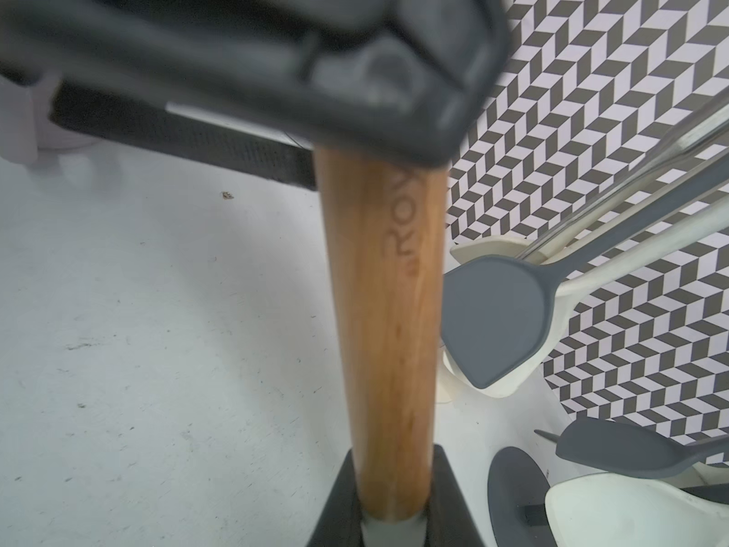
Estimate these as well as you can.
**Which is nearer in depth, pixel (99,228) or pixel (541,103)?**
pixel (99,228)

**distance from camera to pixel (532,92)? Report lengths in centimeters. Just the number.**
44.7

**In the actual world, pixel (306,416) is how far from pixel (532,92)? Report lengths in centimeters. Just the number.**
49.7

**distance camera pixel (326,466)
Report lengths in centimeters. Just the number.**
25.3

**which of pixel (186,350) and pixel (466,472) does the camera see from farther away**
pixel (466,472)

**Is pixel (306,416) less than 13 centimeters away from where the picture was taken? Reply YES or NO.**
NO

